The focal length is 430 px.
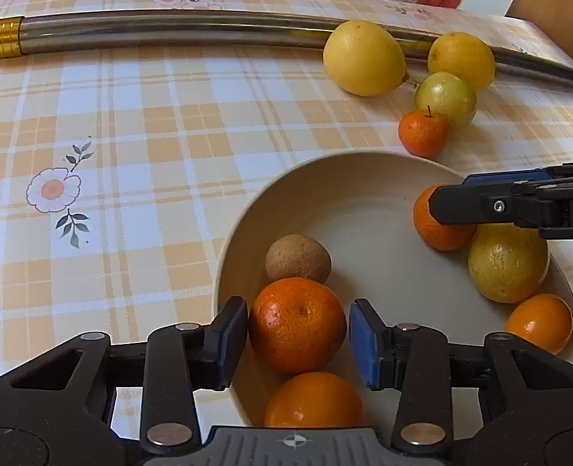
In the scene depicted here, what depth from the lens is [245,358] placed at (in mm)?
152

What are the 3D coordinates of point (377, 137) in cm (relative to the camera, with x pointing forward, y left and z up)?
(29.1, -6.3, 6.6)

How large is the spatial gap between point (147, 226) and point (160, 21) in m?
0.171

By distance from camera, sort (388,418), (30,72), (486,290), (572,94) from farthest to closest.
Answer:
(572,94)
(30,72)
(486,290)
(388,418)

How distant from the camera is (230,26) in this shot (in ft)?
0.982

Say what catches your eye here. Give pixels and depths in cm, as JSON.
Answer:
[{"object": "orange", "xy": [298, 317], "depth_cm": 14.2}, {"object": "cream bowl", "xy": [304, 167], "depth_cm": 21.5}, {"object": "long metal telescopic pole", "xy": [166, 26], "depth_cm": 28.5}, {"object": "small brown fruit", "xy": [298, 257], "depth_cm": 18.3}]

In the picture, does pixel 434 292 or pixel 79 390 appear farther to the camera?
pixel 434 292

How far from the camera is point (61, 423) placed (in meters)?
0.060

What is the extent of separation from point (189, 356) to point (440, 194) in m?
0.143

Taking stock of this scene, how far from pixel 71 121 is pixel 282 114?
0.454 ft

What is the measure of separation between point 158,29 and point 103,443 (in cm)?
29.9

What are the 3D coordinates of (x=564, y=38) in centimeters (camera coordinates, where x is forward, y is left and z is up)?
(59.4, -49.8, 34.0)

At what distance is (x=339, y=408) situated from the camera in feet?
0.441

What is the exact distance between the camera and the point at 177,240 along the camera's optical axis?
8.21 inches

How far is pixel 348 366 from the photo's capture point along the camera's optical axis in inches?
7.15

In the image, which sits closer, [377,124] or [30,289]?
[30,289]

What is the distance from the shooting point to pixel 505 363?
0.266ft

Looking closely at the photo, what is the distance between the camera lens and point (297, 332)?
0.141m
